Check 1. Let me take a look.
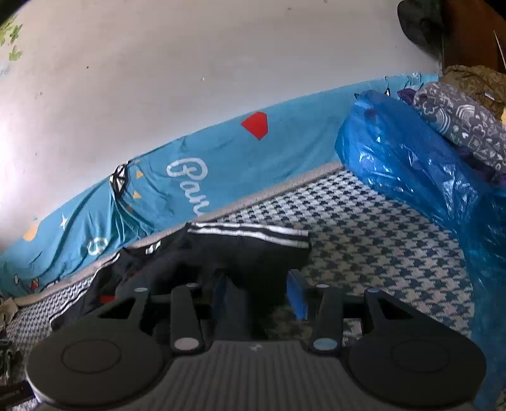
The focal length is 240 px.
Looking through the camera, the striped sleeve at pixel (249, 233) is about 15.2 in away.
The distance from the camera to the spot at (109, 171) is 20.7 in.
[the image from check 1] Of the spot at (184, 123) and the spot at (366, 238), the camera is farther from the spot at (184, 123).
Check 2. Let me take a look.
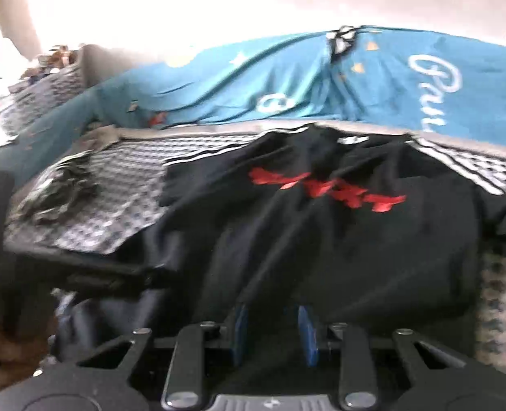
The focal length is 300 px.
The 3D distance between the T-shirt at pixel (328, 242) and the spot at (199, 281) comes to 5.4 in.
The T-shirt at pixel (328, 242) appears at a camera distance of 11.5 in.
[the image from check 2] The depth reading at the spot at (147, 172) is 22.0 in.
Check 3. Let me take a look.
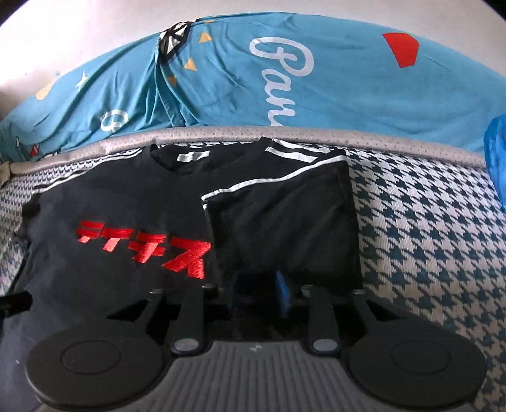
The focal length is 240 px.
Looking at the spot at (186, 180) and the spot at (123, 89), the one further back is the spot at (123, 89).
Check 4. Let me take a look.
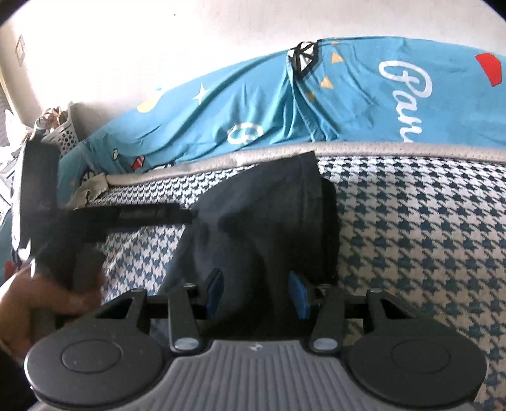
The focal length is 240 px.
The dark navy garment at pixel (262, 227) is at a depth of 8.8 in.
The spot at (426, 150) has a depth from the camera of 10.3 in.
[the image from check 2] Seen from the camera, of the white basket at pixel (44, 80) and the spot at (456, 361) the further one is the white basket at pixel (44, 80).
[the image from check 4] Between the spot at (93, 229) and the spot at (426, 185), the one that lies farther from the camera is the spot at (426, 185).
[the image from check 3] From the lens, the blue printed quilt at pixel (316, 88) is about 10.6 in away.
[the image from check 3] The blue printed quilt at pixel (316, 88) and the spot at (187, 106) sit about 7.1 in from each other.
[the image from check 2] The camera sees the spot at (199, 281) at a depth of 11.6 in.
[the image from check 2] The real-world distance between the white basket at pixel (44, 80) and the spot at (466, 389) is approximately 42.3 in.
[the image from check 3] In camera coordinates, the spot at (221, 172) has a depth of 9.6 in.
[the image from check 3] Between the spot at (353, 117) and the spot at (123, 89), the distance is 14.1 in.
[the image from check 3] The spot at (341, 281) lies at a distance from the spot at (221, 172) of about 6.3 in.
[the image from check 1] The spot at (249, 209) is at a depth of 18.6 in.
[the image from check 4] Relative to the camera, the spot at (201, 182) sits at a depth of 16.0 in.
